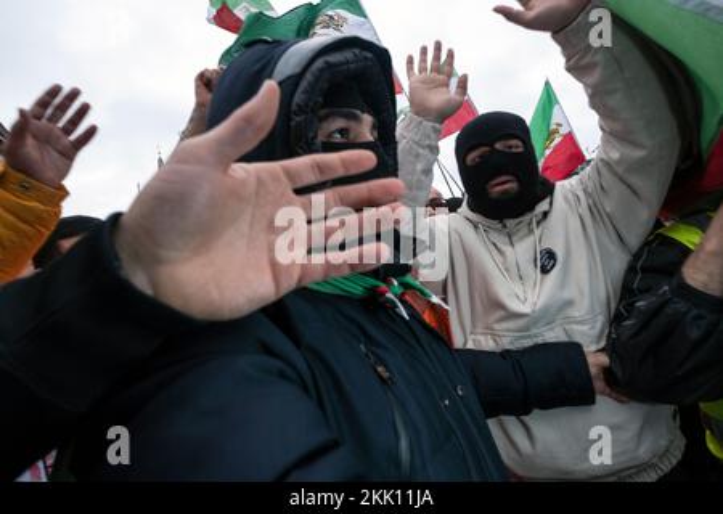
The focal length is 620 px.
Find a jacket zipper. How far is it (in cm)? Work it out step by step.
Pixel: (396, 413)
Edges: (363, 344), (410, 477)
Apparent span = sqrt((410 - 363)^2 + (477 - 344)^2) = 141 px
Actual span ≈ 17.0 cm
Depth = focal length * actual span / apparent span = 620 * 17.0 / 141 = 74.8 cm
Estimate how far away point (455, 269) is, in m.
1.618
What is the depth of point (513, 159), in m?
1.733
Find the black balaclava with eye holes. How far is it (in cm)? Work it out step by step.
Pixel: (500, 166)
Edges: (482, 114), (518, 217)
Apparent span = sqrt((518 - 482)^2 + (217 - 114)^2) = 109 px
Actual span ≈ 30.4 cm
Depth = focal length * actual span / apparent span = 620 * 30.4 / 109 = 172.9 cm
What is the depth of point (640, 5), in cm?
114.5
